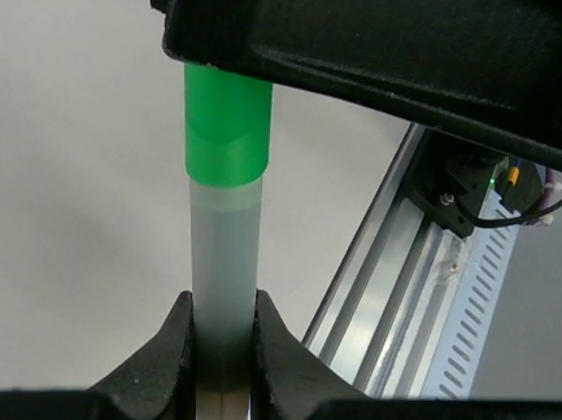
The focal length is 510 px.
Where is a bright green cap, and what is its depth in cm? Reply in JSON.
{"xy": [226, 105], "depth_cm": 8.5}
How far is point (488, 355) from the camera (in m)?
0.39
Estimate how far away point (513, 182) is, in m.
0.46
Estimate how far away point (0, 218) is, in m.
0.27
